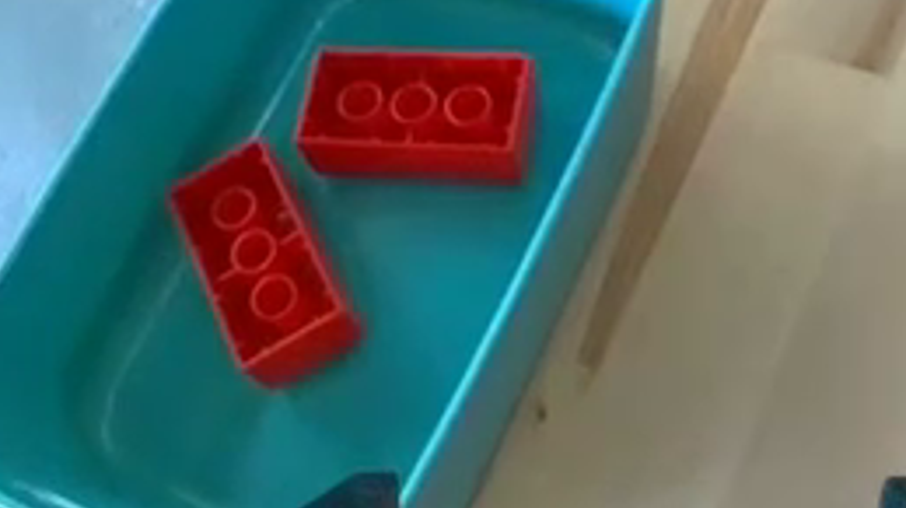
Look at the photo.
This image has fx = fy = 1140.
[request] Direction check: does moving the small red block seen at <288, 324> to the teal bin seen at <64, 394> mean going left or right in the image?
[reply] Left.
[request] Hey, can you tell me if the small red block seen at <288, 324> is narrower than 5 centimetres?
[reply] Yes.
